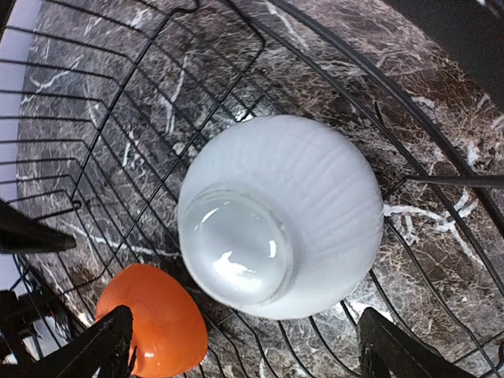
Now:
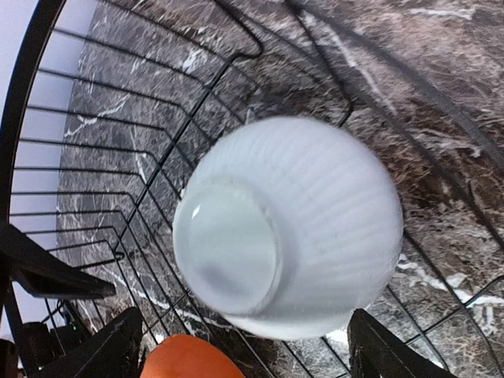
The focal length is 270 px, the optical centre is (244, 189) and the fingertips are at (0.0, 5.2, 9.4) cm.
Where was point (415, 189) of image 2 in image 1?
[326, 110]
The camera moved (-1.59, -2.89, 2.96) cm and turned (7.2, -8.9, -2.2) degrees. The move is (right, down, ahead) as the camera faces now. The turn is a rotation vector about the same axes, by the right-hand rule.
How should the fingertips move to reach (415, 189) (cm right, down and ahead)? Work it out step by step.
Match in image 1: (326, 110)
Lens distortion: too large to triangulate
Estimated depth ≈ 13.3 cm
Right of the camera ≈ 9.7 cm
Down from the camera ≈ 0.0 cm
Offset = (right, down, depth) - fingertips = (9.7, 0.0, 13.3) - (0.0, 5.2, 9.4) = (9.7, -5.2, 3.9) cm
Between the fingers? no
